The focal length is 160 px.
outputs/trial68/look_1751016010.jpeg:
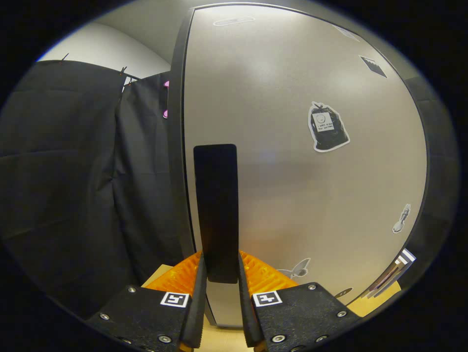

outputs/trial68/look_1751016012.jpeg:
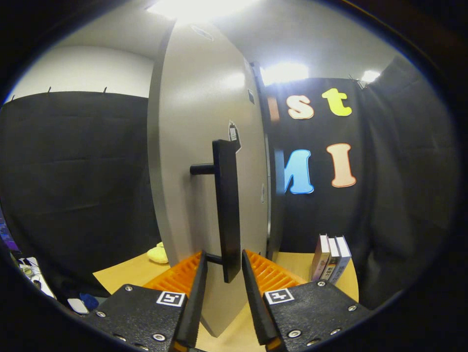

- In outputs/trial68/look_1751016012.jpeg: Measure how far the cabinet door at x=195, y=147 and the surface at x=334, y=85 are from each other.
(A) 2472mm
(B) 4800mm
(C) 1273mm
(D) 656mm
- C
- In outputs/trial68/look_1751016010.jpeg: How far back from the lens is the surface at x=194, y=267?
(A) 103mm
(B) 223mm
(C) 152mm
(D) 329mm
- A
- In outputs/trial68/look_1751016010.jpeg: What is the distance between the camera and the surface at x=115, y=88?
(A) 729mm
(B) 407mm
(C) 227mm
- A
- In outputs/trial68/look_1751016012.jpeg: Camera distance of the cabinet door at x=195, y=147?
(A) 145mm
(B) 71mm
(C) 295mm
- A
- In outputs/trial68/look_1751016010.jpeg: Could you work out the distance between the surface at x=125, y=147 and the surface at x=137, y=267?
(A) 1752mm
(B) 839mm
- B
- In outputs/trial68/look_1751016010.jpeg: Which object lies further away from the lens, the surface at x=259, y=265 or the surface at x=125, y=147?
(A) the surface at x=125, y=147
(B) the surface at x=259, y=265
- A
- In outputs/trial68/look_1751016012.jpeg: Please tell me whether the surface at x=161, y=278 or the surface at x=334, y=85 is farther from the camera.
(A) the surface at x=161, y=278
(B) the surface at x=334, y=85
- B
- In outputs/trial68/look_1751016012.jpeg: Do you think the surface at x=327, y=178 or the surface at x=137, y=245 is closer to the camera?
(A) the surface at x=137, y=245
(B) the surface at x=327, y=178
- B
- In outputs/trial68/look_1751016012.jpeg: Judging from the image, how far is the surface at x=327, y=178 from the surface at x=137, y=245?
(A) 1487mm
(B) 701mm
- A
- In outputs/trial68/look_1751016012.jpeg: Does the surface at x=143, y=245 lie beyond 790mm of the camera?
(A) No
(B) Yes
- B
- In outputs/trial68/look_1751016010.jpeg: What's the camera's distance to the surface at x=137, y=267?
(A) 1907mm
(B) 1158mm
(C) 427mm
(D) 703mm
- D
